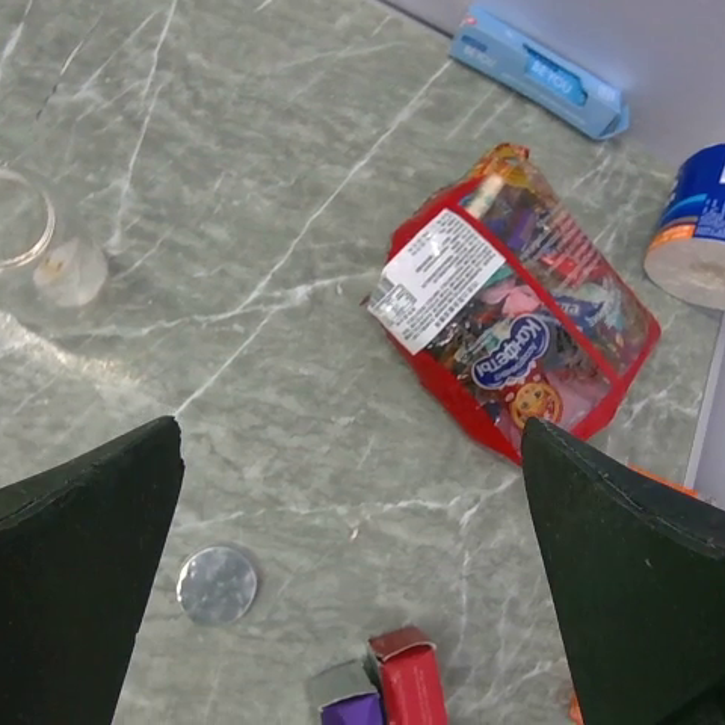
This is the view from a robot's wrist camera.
### Set the gripper width for the red packet @ x=515, y=323: how wide is it? Reply in plain English.
Somewhere near 17.5 centimeters.

### Range to the red packet @ x=515, y=323? Reply in plain English.
Around 43.3 centimeters.

